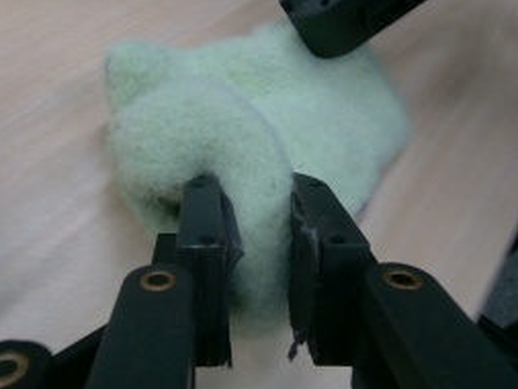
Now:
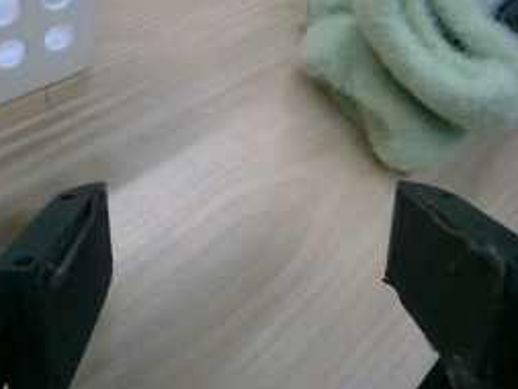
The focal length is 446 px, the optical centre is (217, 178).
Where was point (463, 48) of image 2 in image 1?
moved
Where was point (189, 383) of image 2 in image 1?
out of view
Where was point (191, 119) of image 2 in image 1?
[11, 269]
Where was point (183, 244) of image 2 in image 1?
out of view
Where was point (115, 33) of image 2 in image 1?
out of view
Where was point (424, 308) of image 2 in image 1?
on the gripper
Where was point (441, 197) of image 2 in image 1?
on the gripper
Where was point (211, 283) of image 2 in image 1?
out of view
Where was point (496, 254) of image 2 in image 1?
on the gripper
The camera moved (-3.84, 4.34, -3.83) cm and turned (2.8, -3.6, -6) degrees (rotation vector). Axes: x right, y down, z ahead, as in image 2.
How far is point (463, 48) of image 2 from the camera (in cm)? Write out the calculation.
In image 1: it moved, so can't triangulate
Estimated depth ≈ 13.5 cm
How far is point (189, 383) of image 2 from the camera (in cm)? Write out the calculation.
In image 1: out of view, so can't triangulate
Estimated depth ≈ 11.0 cm
